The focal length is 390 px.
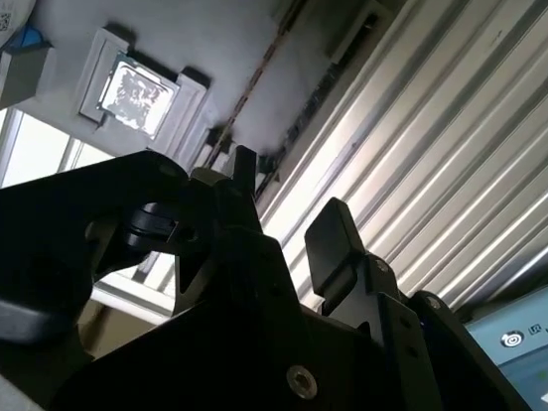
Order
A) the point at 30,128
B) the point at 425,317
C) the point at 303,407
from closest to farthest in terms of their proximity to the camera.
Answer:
the point at 303,407 < the point at 425,317 < the point at 30,128

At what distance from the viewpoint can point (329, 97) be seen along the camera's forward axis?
0.770 ft

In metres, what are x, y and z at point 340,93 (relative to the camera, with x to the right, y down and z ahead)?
(0.040, -0.068, 0.237)

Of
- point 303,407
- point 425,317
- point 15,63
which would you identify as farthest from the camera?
point 15,63

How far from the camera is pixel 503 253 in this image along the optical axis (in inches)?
11.99

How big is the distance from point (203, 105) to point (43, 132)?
0.109 m

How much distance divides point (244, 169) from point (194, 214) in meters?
0.036

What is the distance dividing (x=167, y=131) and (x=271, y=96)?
6.6 centimetres

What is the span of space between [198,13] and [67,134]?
114 mm

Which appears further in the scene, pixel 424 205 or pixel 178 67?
pixel 424 205

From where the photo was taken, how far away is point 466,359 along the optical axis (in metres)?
0.092

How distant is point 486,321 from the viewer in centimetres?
30.1

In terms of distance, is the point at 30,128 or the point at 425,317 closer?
the point at 425,317

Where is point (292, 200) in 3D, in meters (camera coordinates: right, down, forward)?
(0.013, -0.004, 0.280)

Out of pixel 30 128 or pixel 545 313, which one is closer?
pixel 30 128

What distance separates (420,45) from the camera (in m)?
0.230

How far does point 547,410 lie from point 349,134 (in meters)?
0.317

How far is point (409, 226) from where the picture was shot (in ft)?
0.957

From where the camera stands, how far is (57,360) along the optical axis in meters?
0.063

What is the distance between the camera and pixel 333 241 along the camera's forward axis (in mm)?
137

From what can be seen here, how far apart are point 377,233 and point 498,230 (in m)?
0.092

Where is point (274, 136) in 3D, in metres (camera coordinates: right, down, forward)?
(0.000, -0.043, 0.247)

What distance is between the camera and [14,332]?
0.061 m
